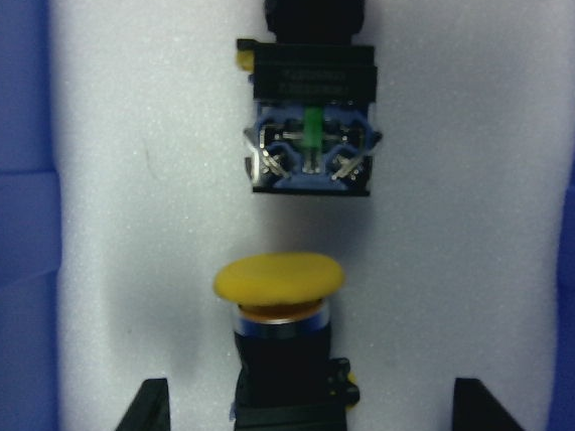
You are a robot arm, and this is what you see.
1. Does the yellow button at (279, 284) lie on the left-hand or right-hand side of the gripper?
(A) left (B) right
(A) left
